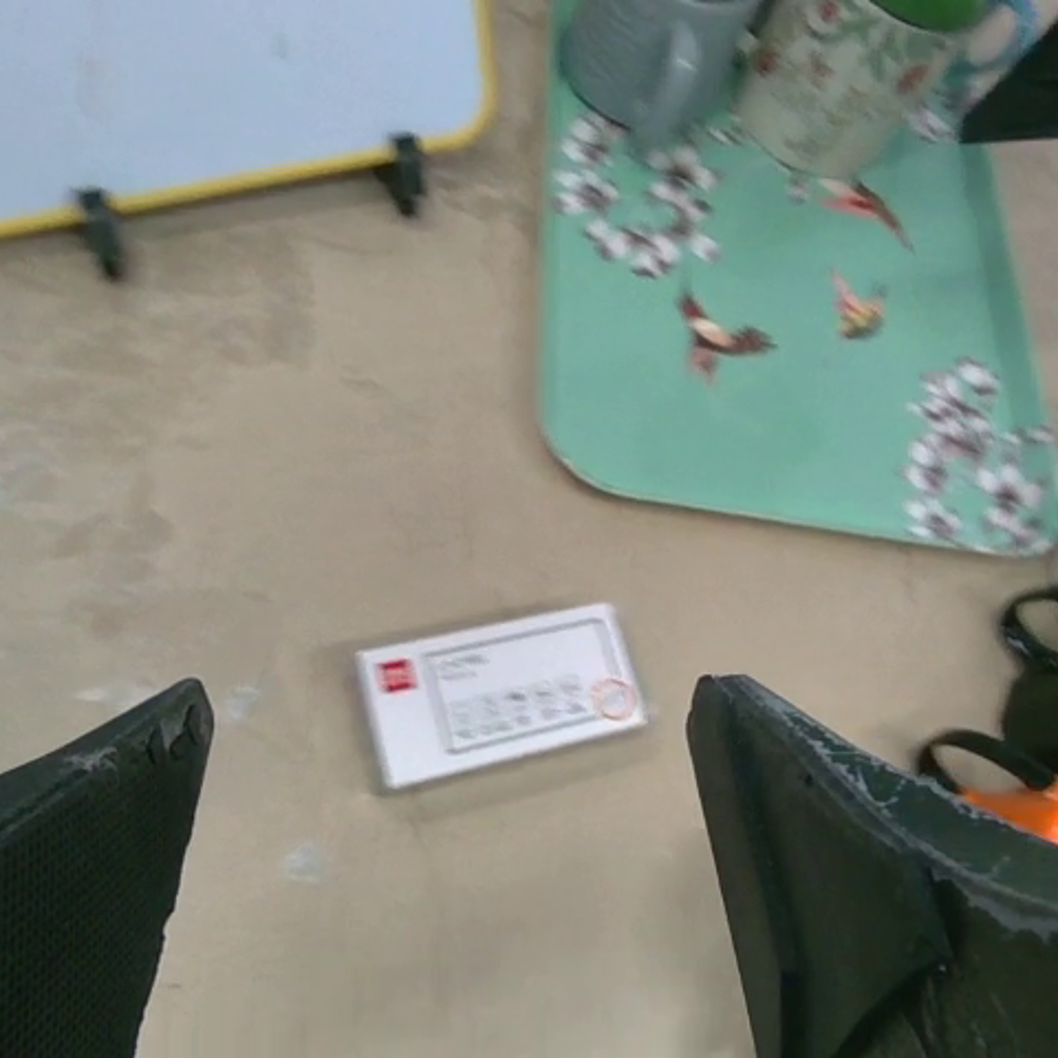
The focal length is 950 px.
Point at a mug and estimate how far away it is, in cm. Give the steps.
Position in the image: (651, 49)
Opposite edges: (567, 78), (730, 78)
Apparent span = 730 − 567 = 163 px
Actual span ≈ 9.4 cm
Depth = focal length × actual span ÷ apparent span = 950 × 9.4 ÷ 163 = 54.8 cm
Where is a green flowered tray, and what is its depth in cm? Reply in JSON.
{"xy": [794, 369], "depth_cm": 52.8}
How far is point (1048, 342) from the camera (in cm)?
59.8
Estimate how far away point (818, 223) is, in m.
0.58
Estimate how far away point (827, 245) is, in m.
0.57
